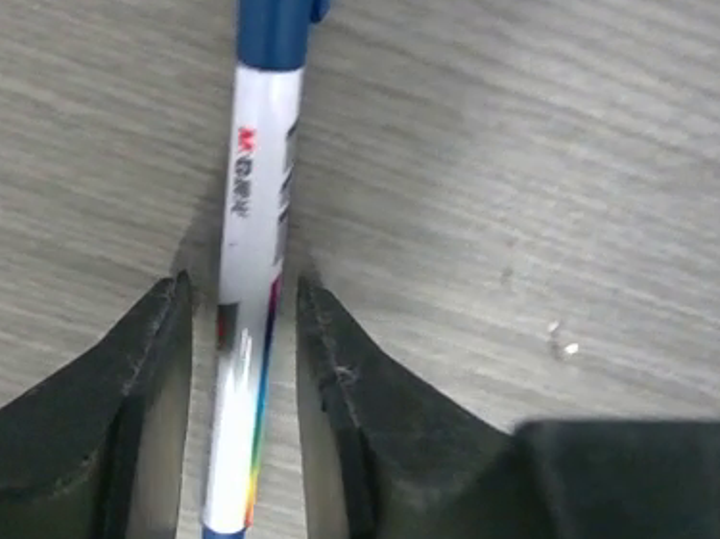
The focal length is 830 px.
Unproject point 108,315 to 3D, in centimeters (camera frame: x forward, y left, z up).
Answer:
(14.7, 4.6, -0.8)

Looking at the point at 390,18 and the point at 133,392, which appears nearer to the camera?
the point at 133,392

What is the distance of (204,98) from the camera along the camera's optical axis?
0.129 meters

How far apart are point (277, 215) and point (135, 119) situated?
0.028m

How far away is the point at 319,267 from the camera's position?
0.478ft

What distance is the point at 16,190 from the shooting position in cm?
13.3

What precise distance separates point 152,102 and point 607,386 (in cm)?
9.9

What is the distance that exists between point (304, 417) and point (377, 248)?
0.031 meters

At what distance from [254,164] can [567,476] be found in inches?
3.86

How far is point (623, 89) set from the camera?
5.31 inches

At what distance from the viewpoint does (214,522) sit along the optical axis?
166 millimetres

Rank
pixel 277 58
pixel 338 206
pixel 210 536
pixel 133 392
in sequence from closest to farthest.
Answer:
pixel 133 392 < pixel 277 58 < pixel 338 206 < pixel 210 536

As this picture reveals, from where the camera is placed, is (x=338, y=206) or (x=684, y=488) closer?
(x=684, y=488)

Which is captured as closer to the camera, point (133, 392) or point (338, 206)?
point (133, 392)

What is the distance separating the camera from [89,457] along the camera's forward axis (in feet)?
0.232

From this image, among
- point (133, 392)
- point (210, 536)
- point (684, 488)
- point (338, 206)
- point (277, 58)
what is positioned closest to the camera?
point (684, 488)

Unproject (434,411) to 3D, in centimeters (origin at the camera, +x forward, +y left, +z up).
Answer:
(9.0, -0.7, -1.5)

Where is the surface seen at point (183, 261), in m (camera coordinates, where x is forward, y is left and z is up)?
(0.143, 0.031, 0.001)

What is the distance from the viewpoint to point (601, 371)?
162 mm

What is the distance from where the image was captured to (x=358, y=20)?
0.125 metres

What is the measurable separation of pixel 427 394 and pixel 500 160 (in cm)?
5.6

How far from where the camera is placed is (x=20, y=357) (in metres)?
0.150
